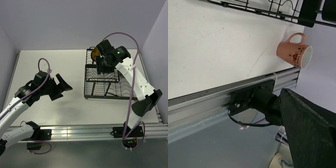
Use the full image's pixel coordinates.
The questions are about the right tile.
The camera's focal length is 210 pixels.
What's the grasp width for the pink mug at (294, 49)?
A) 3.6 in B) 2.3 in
A)
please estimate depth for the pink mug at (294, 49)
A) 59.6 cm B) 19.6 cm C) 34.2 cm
A)
